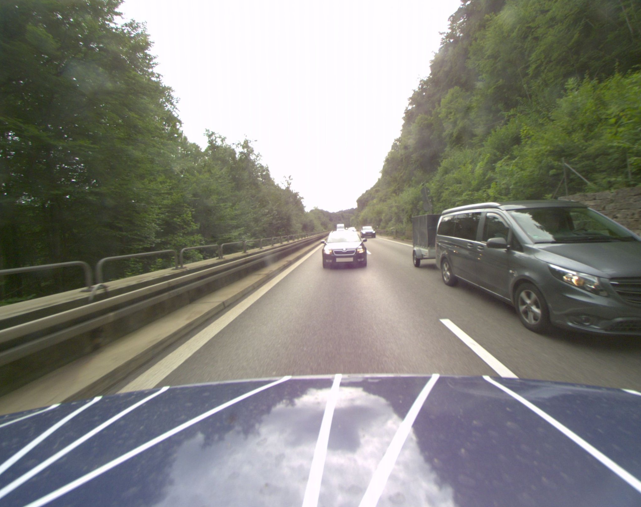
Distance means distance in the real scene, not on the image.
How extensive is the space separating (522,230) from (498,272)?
199cm

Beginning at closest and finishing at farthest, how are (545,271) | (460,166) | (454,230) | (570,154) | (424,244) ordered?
(545,271)
(454,230)
(424,244)
(570,154)
(460,166)

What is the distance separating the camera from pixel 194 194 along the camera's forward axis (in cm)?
2372

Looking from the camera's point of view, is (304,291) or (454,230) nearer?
(454,230)

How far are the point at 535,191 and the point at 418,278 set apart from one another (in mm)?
7004

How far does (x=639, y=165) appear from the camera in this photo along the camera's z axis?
20.6 ft

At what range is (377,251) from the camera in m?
18.9

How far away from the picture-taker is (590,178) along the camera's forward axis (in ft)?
31.7

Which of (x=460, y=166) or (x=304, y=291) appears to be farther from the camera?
(x=460, y=166)

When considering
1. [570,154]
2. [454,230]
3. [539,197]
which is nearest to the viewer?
[454,230]

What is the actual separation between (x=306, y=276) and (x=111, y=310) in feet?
22.0

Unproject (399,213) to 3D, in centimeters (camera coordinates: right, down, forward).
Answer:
(1056, -536, 3738)

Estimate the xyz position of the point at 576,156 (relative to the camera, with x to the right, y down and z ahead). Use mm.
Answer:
(9589, -3624, 9926)

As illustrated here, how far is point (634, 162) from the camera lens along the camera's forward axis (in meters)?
7.16

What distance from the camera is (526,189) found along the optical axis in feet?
40.5

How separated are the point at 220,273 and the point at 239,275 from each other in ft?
4.36

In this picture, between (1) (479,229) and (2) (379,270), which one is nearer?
(1) (479,229)

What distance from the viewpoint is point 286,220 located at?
4015cm

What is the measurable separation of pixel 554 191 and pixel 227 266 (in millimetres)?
12031

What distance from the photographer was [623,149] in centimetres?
681

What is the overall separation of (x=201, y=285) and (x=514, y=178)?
43.8 ft

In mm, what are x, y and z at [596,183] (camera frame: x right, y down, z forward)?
(9314, -2357, 8967)

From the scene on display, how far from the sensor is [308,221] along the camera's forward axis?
67232mm
